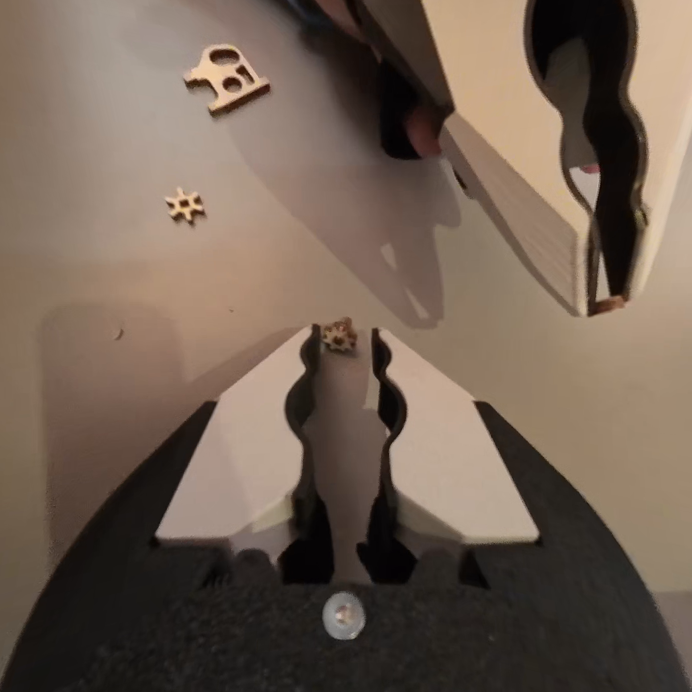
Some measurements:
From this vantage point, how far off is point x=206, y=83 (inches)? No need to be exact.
7 in
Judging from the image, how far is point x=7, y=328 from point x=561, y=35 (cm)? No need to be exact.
21 cm
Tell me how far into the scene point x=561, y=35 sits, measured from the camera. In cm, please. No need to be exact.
11 cm
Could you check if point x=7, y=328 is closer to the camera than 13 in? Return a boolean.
true
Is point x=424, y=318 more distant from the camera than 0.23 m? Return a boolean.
false
